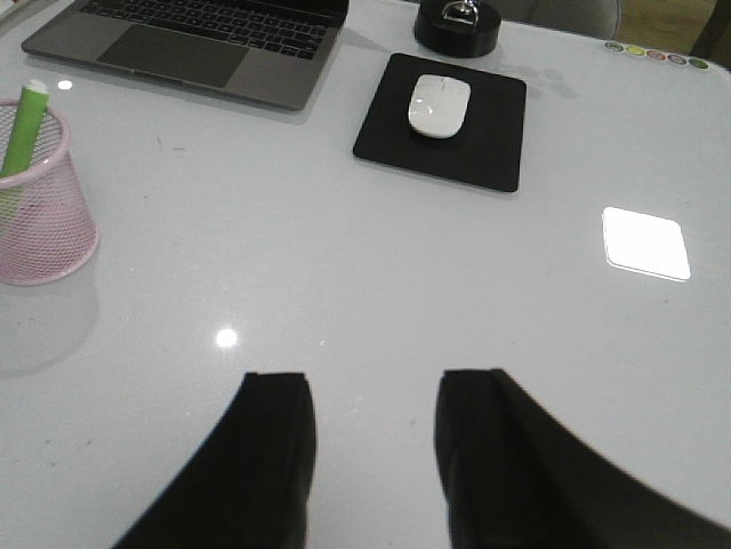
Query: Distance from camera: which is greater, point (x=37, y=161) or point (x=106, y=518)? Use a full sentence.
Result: Comparing how far point (x=37, y=161) and point (x=106, y=518) are from the camera, the farther is point (x=37, y=161).
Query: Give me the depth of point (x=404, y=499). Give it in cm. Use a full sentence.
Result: The distance from the camera to point (x=404, y=499) is 34.1 cm.
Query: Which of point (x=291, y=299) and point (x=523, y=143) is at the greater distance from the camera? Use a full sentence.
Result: Of point (x=291, y=299) and point (x=523, y=143), the one sitting further away is point (x=523, y=143).
